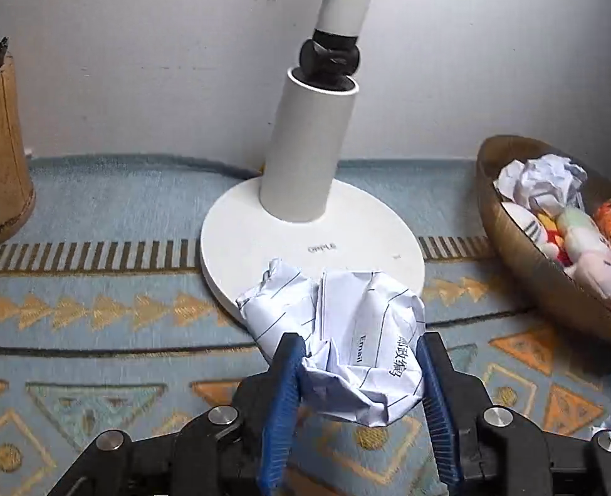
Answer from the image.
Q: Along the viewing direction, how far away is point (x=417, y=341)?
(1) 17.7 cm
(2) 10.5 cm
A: (2) 10.5 cm
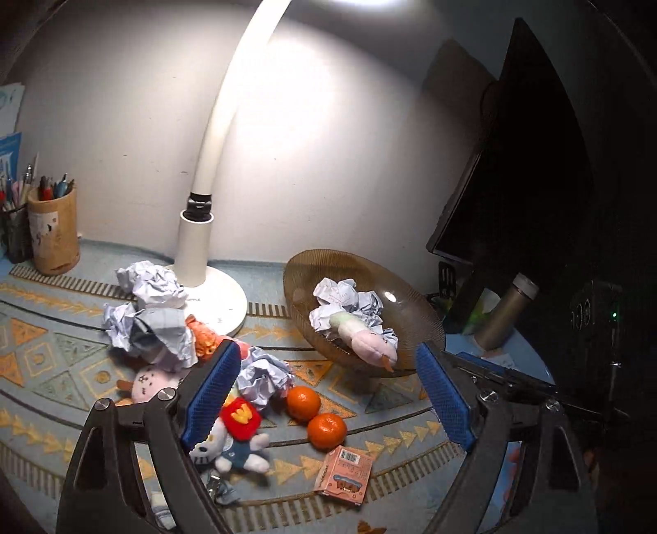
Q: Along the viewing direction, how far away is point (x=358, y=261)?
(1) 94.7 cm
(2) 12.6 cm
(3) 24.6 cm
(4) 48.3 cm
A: (4) 48.3 cm
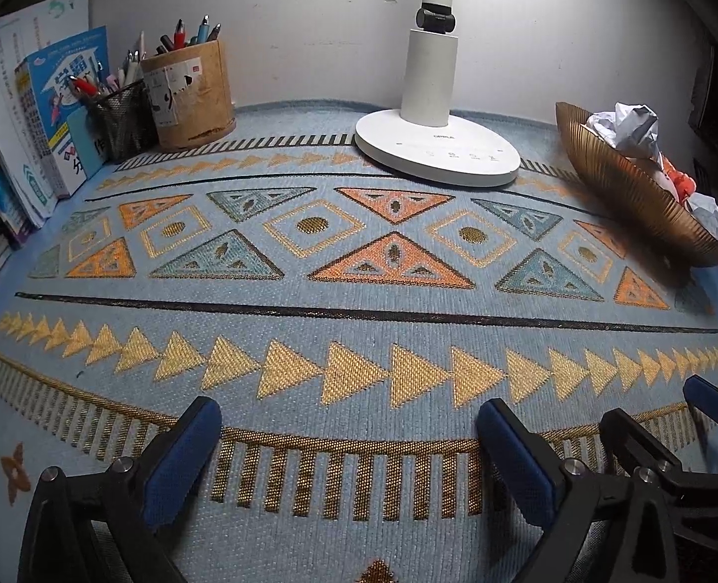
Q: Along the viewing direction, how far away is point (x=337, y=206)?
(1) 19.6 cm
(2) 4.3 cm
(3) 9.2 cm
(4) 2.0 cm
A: (1) 19.6 cm
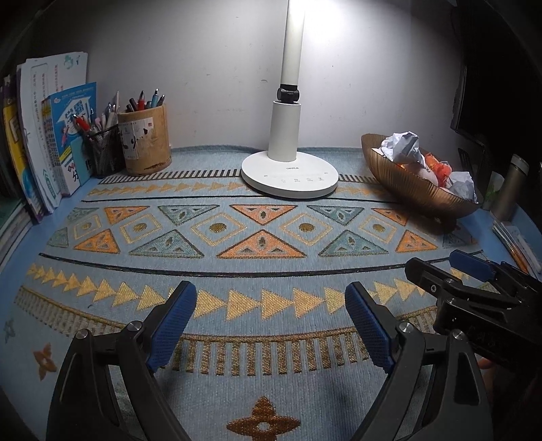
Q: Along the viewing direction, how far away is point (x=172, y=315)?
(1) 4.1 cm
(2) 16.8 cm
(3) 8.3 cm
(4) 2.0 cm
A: (3) 8.3 cm
